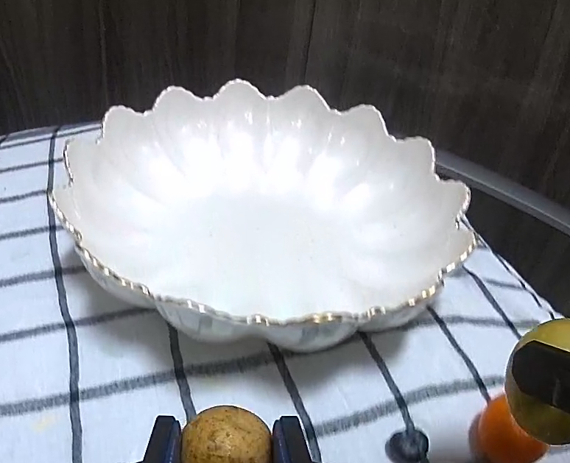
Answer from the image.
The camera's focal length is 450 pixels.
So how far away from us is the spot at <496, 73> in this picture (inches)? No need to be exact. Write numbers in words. twenty-one inches
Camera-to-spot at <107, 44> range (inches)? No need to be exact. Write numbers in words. thirty inches
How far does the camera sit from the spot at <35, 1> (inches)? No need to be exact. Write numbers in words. twenty-two inches
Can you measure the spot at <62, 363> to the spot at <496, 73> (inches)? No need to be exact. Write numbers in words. twenty-four inches
